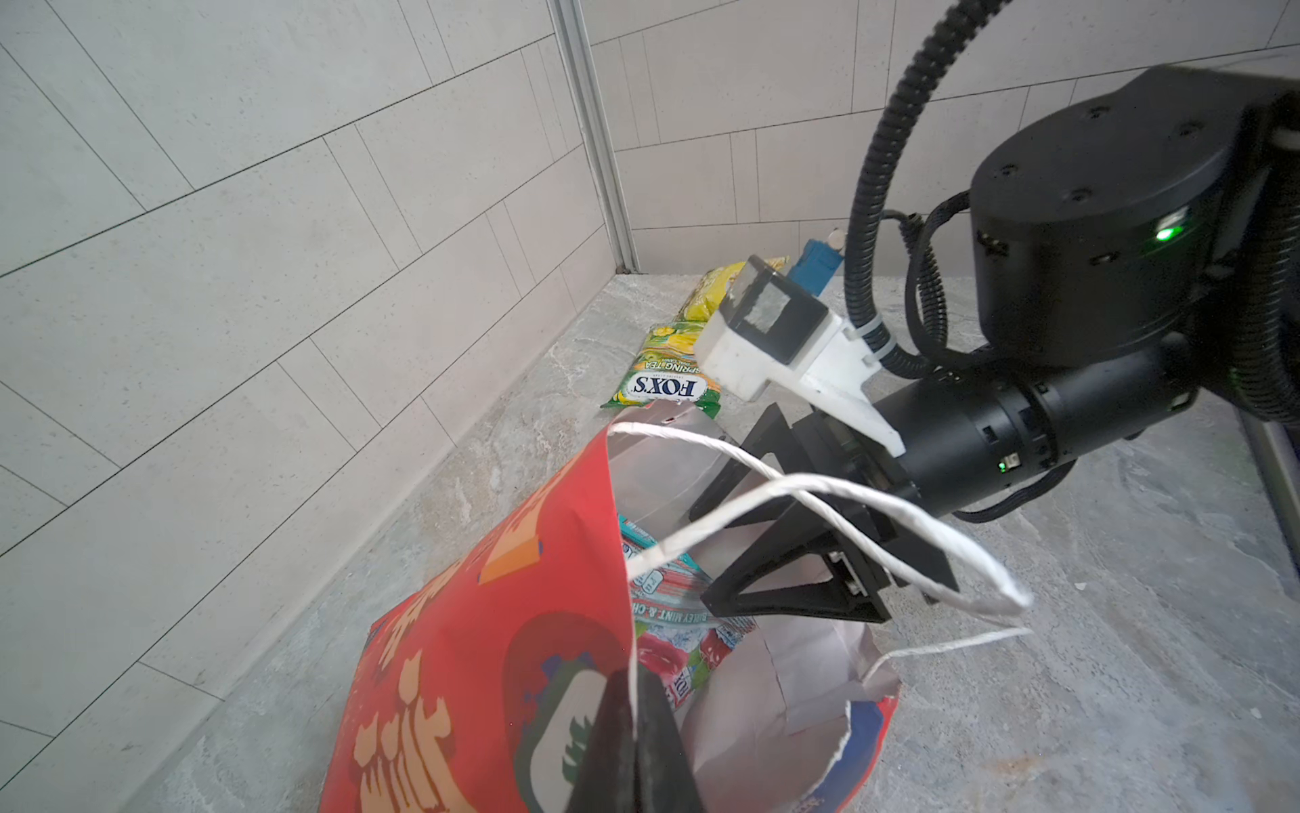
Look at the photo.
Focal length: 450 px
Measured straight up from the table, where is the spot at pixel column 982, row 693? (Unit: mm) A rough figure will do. It's 0 mm up.
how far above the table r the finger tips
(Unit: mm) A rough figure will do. The tips are 250 mm up.
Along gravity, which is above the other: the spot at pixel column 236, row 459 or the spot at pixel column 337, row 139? The spot at pixel column 337, row 139 is higher.
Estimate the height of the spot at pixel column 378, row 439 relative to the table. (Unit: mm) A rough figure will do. It's 65 mm up.
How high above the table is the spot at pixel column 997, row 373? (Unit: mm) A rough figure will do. Its height is 202 mm.
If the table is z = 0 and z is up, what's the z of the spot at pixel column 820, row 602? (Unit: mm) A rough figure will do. It's 141 mm up.
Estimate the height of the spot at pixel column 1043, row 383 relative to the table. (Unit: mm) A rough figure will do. Its height is 203 mm.
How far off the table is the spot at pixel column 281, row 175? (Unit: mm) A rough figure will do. It's 313 mm up.
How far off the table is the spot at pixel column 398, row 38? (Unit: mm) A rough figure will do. It's 373 mm up.
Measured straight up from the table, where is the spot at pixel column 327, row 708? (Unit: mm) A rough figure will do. It's 0 mm up.
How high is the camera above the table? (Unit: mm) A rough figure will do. It's 348 mm up.
